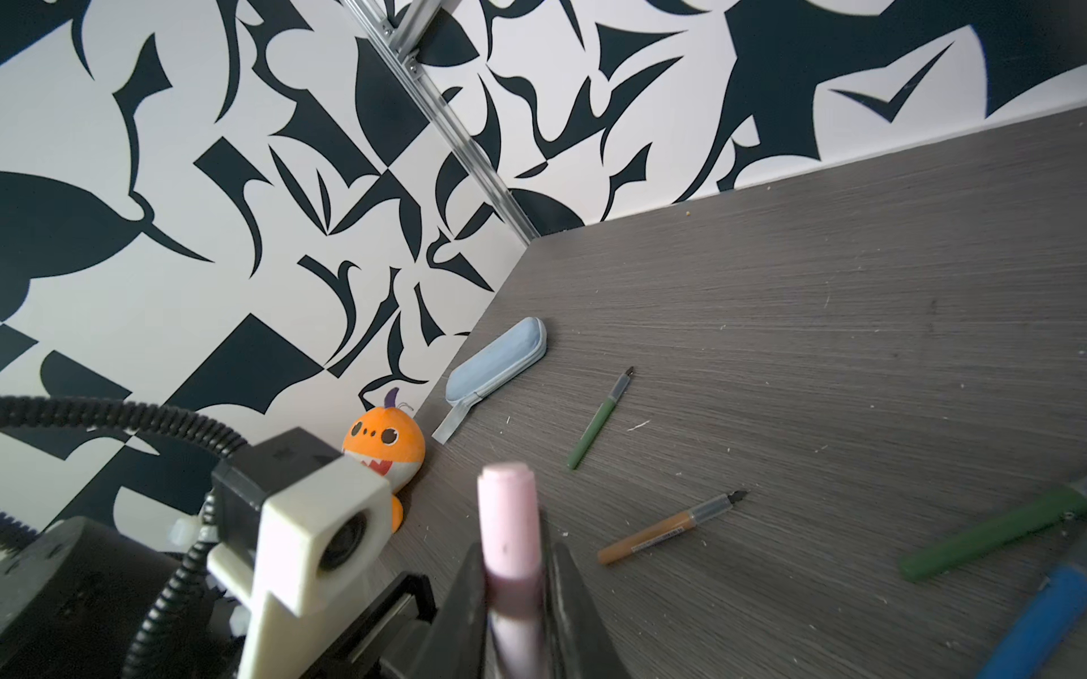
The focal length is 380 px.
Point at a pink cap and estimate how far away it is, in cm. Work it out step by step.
Pixel: (507, 482)
Edge pixels: (480, 524), (539, 518)
Apparent size = sqrt((539 - 480)^2 + (524 - 518)^2) = 59 px
Real size: about 1.3 cm
Depth = focal length * real size / apparent size = 380 * 1.3 / 59 = 8.4 cm
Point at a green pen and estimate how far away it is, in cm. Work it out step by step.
Pixel: (602, 416)
Edge pixels: (569, 467), (632, 366)
Apparent size = sqrt((632 - 569)^2 + (467 - 366)^2) = 119 px
Real size: about 12.1 cm
Depth = focal length * real size / apparent size = 380 * 12.1 / 119 = 38.6 cm
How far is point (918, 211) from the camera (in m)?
0.321
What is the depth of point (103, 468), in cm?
49.6
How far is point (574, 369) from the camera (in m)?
0.483
